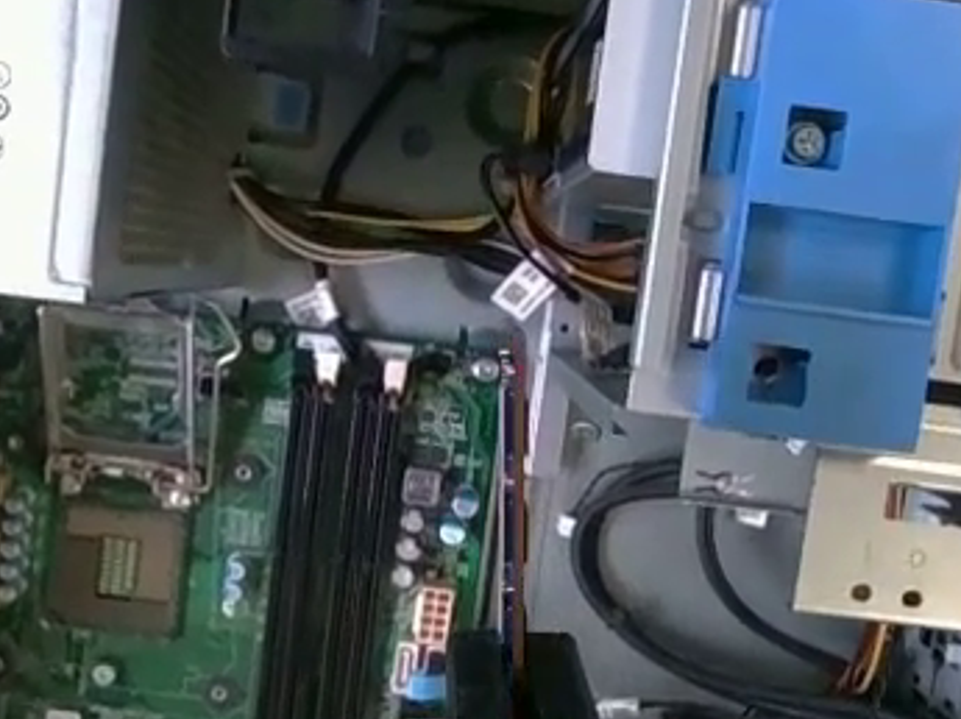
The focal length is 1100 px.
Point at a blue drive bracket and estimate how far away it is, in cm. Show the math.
Pixel: (839, 143)
Endpoints: (727, 196), (947, 233)
Span in the image = √((947 − 727)² + (233 − 196)²) = 223 px
Physical span ≈ 4.1 cm
Distance from the camera = focal length × physical span / span in the image = 1100 × 4.1 / 223 = 20.2 cm
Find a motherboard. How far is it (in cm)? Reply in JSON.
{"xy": [90, 528], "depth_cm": 35.6}
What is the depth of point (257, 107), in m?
0.35
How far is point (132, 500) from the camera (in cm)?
35.7
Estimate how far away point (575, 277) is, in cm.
32.5
